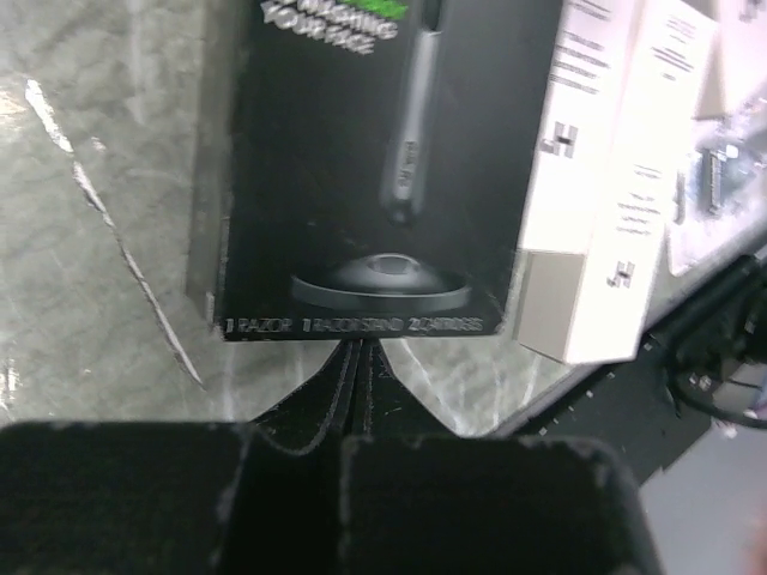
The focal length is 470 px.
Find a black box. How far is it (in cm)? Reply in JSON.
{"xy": [368, 126], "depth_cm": 12.3}
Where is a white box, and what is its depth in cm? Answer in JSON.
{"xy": [584, 300], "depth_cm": 21.4}
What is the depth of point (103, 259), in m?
0.147
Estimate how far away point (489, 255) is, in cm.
15.2
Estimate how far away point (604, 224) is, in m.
0.209
